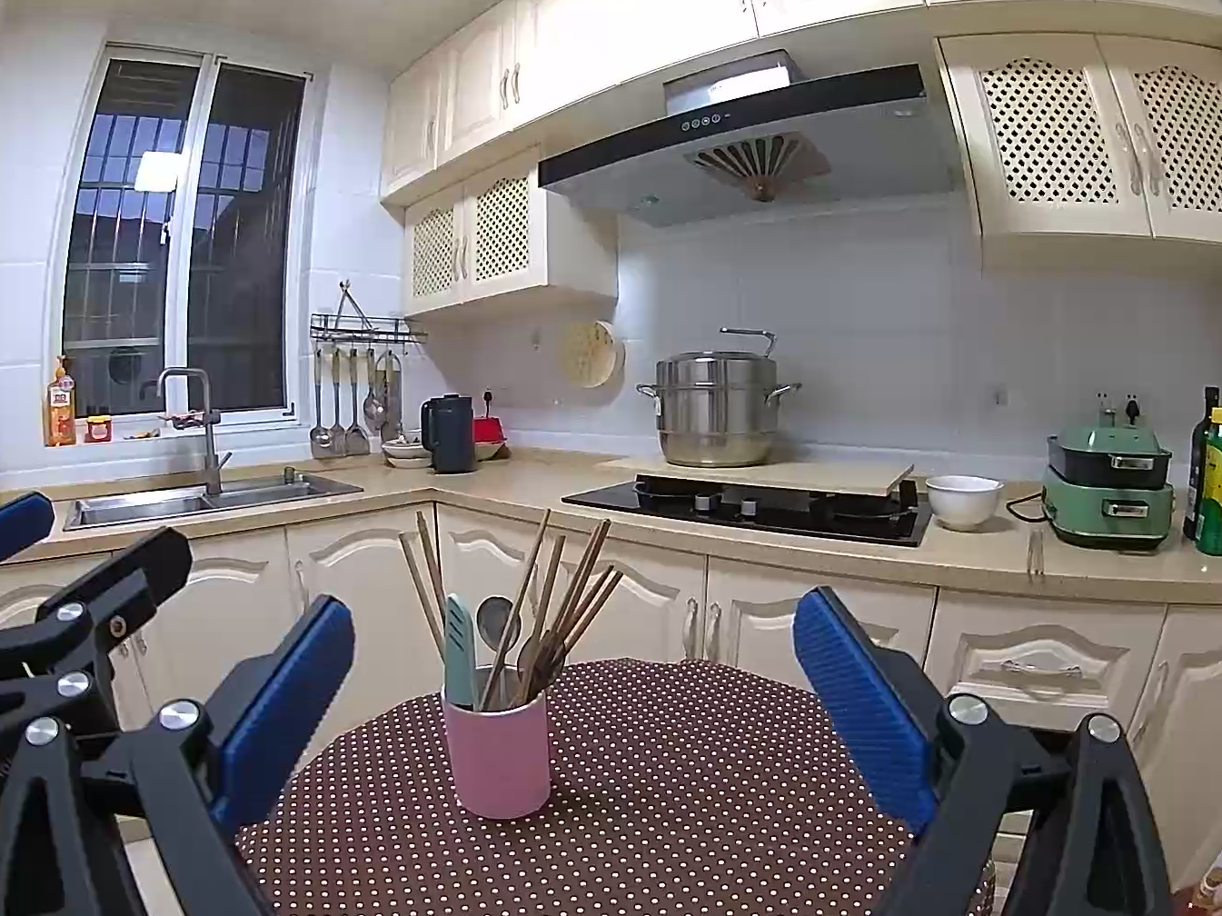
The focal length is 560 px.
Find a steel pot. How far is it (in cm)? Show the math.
Location: (714, 398)
Edge pixels: (659, 436), (776, 377)
Apparent size = √((776 - 659)² + (436 - 377)²) = 131 px
True size ≈ 28.5 cm
Depth = focal length × true size / apparent size = 560 × 28.5 / 131 = 121.8 cm
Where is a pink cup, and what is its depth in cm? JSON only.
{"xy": [497, 751], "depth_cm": 36.0}
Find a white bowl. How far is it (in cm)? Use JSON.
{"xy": [961, 501], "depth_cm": 78.1}
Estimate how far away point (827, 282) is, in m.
1.279
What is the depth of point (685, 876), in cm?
29.4
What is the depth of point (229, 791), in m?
0.062
